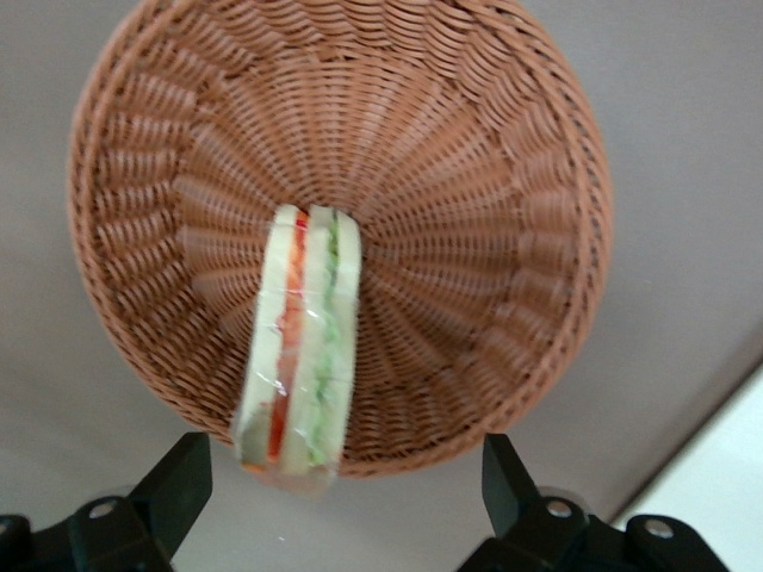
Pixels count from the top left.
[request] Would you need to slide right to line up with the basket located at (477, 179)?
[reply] yes
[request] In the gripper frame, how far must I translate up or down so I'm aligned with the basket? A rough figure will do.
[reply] Nudge it 4 inches up.
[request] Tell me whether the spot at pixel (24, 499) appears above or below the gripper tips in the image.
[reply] In the image, the spot at pixel (24, 499) is below the gripper tips.
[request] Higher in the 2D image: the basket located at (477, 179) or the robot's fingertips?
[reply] The basket located at (477, 179) is higher in the 2D image.
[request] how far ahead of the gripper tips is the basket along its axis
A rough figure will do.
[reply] 5 inches or so.
